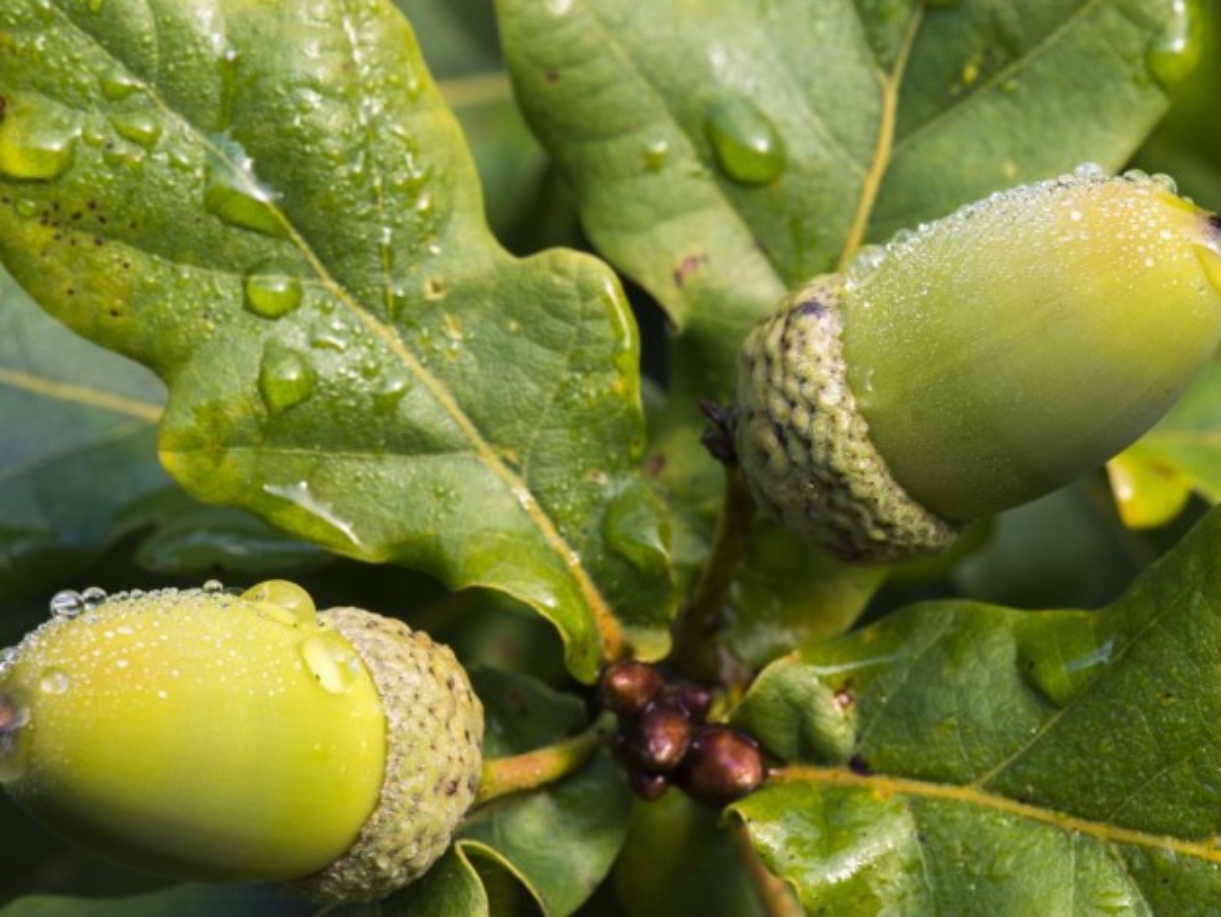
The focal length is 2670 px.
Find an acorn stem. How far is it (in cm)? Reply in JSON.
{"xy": [714, 584], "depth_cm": 13.9}
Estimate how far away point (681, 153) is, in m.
0.14
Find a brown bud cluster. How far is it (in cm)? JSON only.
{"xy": [675, 738], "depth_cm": 13.3}
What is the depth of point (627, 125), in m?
0.14
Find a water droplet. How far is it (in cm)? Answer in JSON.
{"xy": [238, 192], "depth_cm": 12.9}
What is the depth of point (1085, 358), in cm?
11.8
